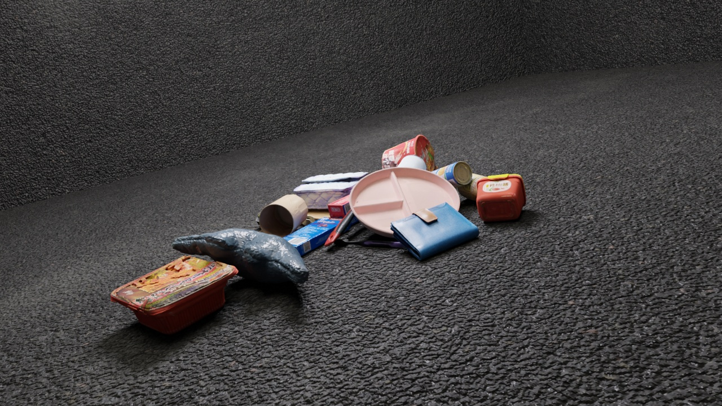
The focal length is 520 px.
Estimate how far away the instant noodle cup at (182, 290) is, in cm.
88.7
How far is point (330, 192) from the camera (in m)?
1.312
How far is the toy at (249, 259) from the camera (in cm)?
94.6
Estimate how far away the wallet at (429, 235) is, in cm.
95.8
